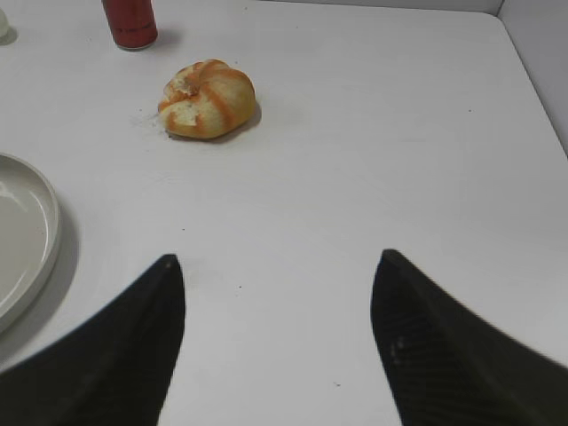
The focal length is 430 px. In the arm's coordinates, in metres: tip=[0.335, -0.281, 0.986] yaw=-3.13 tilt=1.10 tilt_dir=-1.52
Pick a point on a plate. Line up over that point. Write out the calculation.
Plate: at (35, 231)
Going straight down, the gripper lands: below the image
Error right in the image ≈ -0.223 m
Error up in the image ≈ 0.162 m
Image right, in the arm's axes = (cos(yaw), sin(yaw)) = (cos(-3.13), sin(-3.13)) = (-1.000, -0.012)
Image up, in the arm's axes = (-sin(yaw), cos(yaw)) = (0.012, -1.000)
Move = error right × image right + error up × image up = -0.223 × (-1.000, -0.012) + 0.162 × (0.012, -1.000) = (0.225, -0.159) m
New position = tip + move = (0.335, -0.281) + (0.225, -0.159) = (0.560, -0.440) m
Length of the move = √(0.225² + (-0.159)²) = 0.276 m
Already lined up (within 0.02 m)? 0.276 ≥ 0.02, so no
